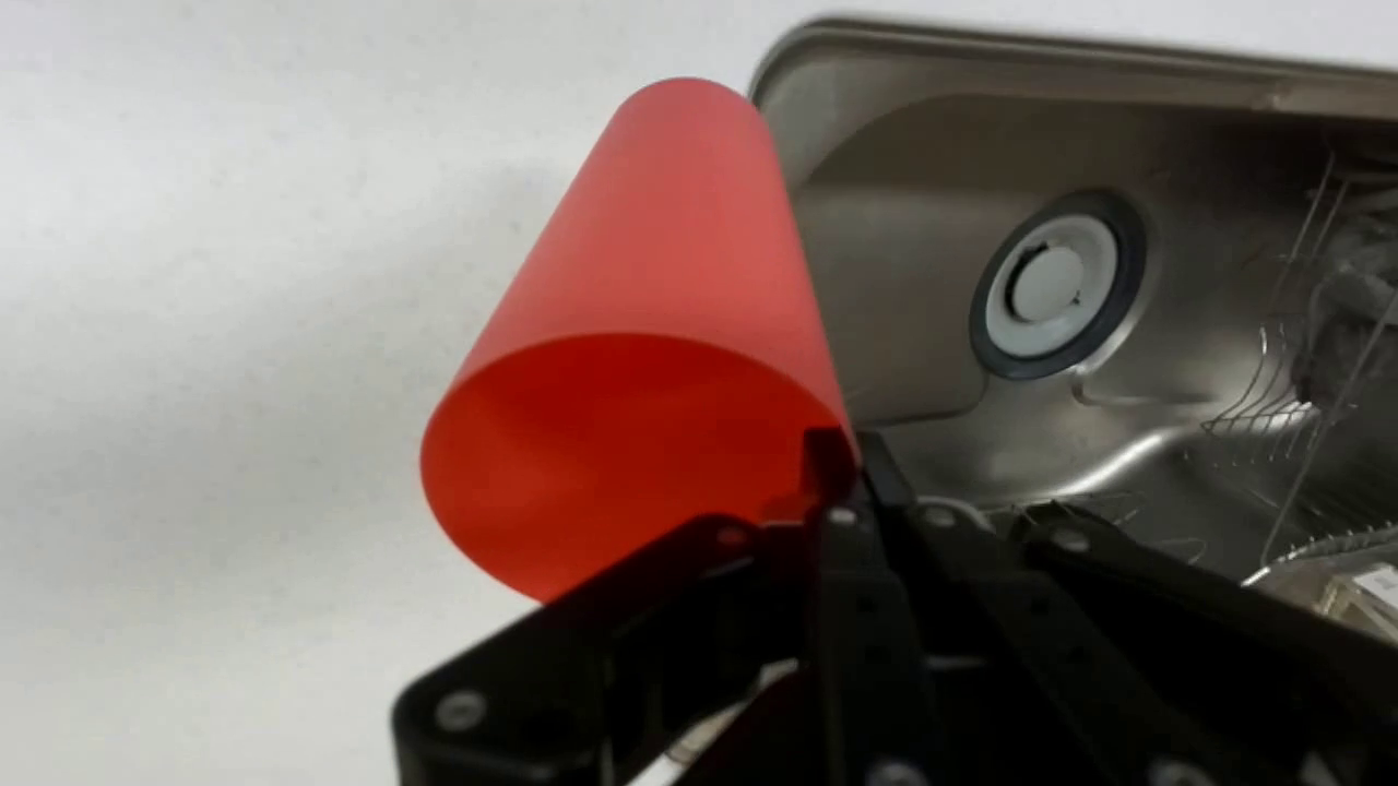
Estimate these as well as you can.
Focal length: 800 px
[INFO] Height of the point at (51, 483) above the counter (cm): 0
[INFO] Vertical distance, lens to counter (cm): 33
